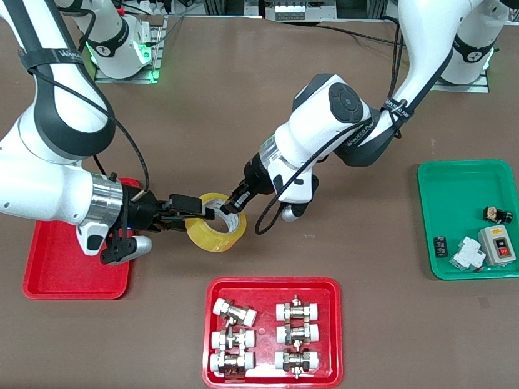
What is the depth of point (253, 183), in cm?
73.4
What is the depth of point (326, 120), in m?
0.598
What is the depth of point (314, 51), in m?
1.292
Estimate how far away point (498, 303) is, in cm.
104.6
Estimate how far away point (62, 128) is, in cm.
52.1
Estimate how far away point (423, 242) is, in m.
1.096
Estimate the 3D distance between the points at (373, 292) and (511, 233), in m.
0.391
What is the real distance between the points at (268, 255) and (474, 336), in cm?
55.7
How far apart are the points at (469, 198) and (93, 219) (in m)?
0.957
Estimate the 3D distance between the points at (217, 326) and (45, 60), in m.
0.696
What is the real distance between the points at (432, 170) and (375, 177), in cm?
16.3
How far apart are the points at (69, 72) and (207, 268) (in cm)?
63.0
